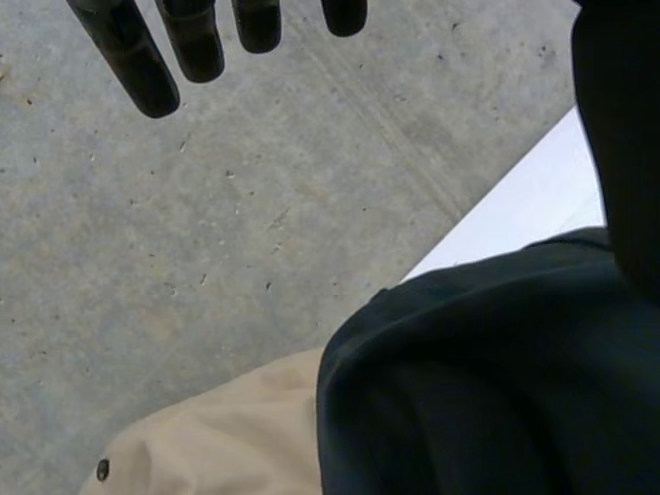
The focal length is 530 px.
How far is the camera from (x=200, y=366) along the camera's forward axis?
21.44 inches

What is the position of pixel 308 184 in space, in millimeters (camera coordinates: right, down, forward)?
(-22, -66, 549)

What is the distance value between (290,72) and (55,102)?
21.8 cm

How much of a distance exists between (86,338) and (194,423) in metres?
0.21

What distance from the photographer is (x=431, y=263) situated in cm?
56.3

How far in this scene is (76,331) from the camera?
0.51 meters

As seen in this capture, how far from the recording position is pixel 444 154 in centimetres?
58.3

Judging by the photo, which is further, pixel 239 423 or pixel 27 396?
pixel 27 396

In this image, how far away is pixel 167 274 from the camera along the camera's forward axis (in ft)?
1.72

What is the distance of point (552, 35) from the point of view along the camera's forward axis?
0.60 m

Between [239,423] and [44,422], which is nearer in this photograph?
[239,423]

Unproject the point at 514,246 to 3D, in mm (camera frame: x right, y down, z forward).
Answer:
(170, -1, 474)

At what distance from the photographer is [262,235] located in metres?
0.54

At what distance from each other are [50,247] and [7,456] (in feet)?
0.66

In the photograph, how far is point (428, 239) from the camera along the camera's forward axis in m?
0.59

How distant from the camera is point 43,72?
1.562 ft

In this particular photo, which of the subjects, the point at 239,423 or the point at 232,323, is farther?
the point at 232,323

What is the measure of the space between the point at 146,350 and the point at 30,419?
11.9 centimetres

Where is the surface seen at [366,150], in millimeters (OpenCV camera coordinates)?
(39, -105, 560)

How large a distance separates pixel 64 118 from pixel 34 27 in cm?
8.1

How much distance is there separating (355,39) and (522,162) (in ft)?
0.77
